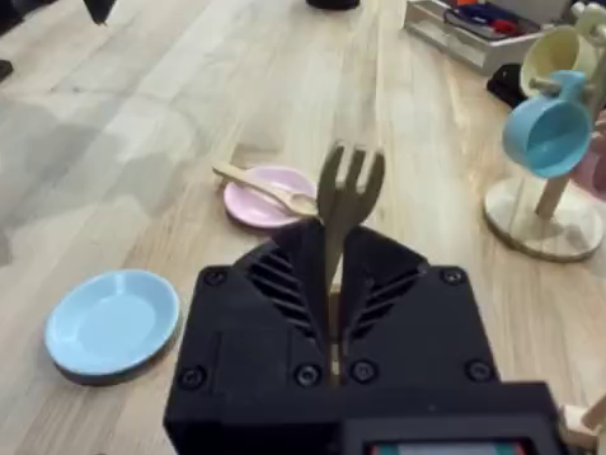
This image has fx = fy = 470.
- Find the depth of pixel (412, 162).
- 45.4 centimetres.
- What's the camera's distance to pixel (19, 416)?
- 26.7 centimetres.
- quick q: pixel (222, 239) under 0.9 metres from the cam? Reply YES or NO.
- YES.
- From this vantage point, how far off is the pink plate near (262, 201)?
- 39.8 centimetres.
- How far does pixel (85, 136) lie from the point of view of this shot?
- 47.1 centimetres.
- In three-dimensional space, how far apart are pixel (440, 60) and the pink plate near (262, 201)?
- 39.1 centimetres.
